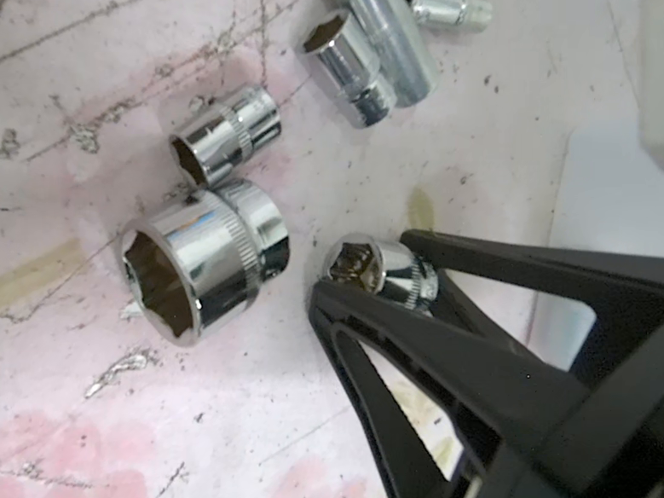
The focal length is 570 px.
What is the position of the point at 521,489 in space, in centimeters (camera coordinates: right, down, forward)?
(3.5, 4.3, 12.0)

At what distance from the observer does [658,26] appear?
96mm

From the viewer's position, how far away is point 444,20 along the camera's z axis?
187 millimetres

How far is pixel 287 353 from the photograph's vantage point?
0.607ft

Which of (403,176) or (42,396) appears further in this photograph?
(403,176)

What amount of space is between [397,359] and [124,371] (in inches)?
2.84

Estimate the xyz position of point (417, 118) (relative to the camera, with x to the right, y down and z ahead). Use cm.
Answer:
(2.7, -4.2, 20.2)

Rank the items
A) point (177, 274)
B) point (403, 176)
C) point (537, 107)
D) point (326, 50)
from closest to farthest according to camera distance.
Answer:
point (177, 274), point (326, 50), point (403, 176), point (537, 107)

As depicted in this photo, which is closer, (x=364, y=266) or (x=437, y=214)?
(x=364, y=266)

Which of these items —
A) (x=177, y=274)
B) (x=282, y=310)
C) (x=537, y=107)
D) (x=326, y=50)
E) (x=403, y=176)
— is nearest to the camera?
(x=177, y=274)

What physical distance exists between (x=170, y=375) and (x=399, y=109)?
0.358ft

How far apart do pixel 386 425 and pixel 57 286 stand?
9.6 cm

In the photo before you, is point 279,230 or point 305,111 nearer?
point 279,230

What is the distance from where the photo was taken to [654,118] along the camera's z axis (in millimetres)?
99

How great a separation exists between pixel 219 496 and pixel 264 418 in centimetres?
2.6

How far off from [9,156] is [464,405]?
0.372 feet

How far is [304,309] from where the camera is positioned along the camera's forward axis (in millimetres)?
186

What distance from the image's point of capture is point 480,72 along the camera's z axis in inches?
8.56

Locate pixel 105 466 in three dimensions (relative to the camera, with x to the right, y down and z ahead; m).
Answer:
(-0.063, 0.056, 0.151)

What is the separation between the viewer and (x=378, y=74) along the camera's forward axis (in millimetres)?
166

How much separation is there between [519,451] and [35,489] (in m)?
0.115

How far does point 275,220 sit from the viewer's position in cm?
14.0

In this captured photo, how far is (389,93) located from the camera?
0.170 m
